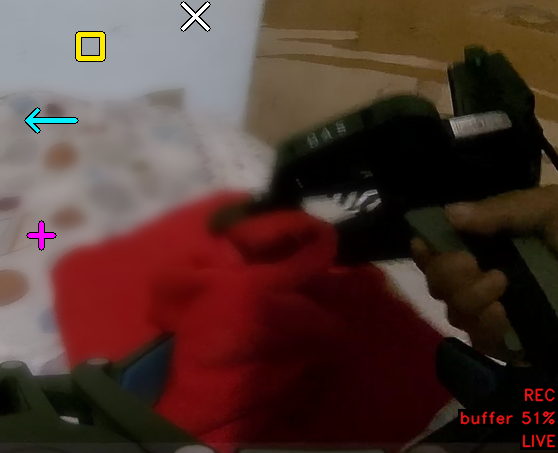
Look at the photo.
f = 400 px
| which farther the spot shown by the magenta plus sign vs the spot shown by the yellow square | spot shown by the yellow square |
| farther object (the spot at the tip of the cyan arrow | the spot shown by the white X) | spot shown by the white X |
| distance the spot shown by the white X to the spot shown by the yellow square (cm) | 43.5 |
